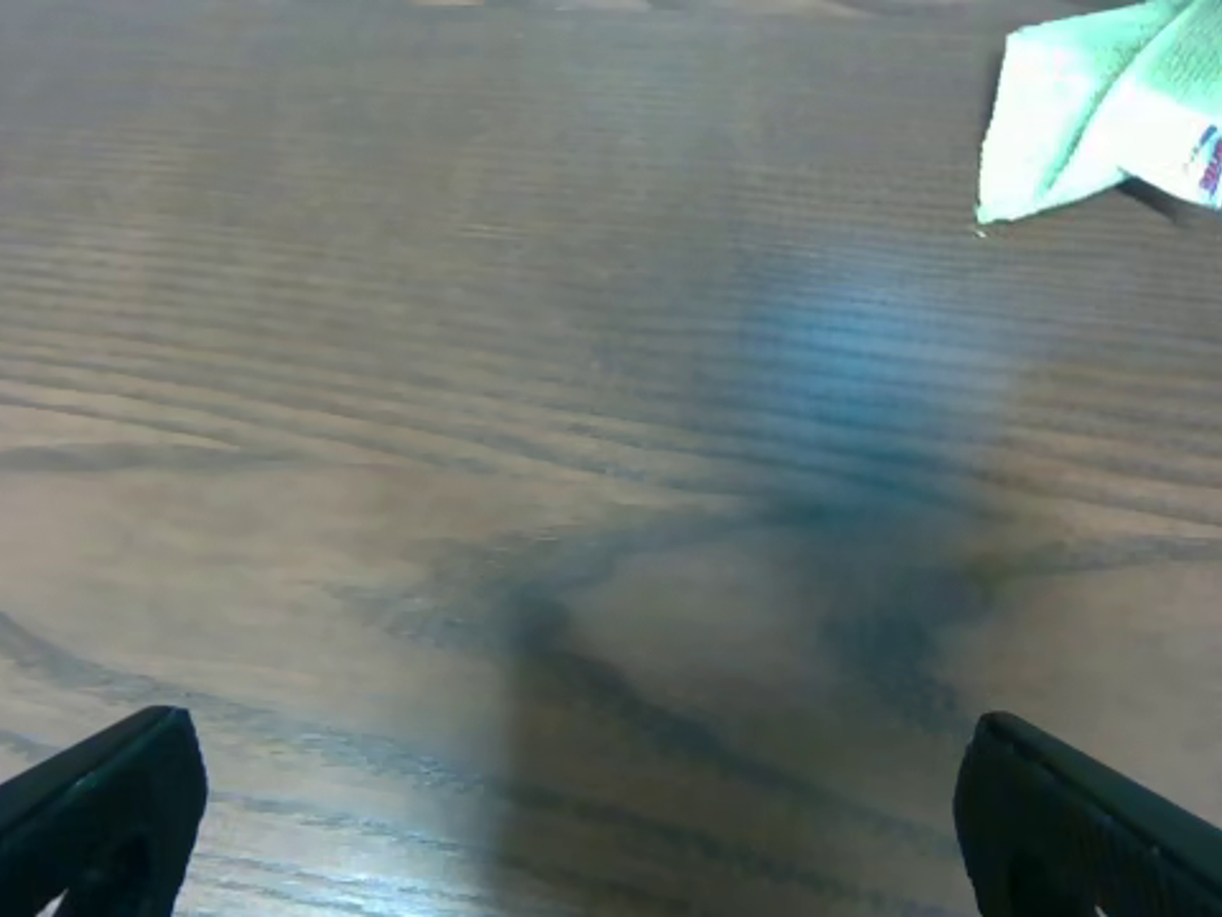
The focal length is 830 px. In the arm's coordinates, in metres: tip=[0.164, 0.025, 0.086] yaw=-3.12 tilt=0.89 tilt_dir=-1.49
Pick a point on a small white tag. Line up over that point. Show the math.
Small white tag: pixel (1172, 141)
Where the gripper would land: (597, 797)
Gap right in the image ≈ 0.170 m
Gap up in the image ≈ 0.176 m
Image right, in the arm's axes = (cos(yaw), sin(yaw)) = (cos(-3.12), sin(-3.12)) = (-1.000, -0.022)
Image up, in the arm's axes = (-sin(yaw), cos(yaw)) = (0.022, -1.000)
Move = gap right × image right + gap up × image up = 0.170 × (-1.000, -0.022) + 0.176 × (0.022, -1.000) = (-0.166, -0.180) m
New position = tip + move = (0.164, 0.025) + (-0.166, -0.180) = (-0.002, -0.155) m
Distance to move = √((-0.166)² + (-0.180)²) = 0.245 m
Lined up before the move (within 0.02 m)? 0.245 ≥ 0.02, so no
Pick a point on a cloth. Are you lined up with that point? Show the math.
Cloth: pixel (1139, 75)
Where the gripper would land: (597, 797)
Gap right in the image ≈ 0.168 m
Gap up in the image ≈ 0.205 m
Image right, in the arm's axes = (cos(yaw), sin(yaw)) = (cos(-3.12), sin(-3.12)) = (-1.000, -0.022)
Image up, in the arm's axes = (-sin(yaw), cos(yaw)) = (0.022, -1.000)
Move = gap right × image right + gap up × image up = 0.168 × (-1.000, -0.022) + 0.205 × (0.022, -1.000) = (-0.163, -0.209) m
New position = tip + move = (0.164, 0.025) + (-0.163, -0.209) = (0.001, -0.184) m
Distance to move = √((-0.163)² + (-0.209)²) = 0.265 m
Lined up (within 0.02 m)? 0.265 ≥ 0.02, so no
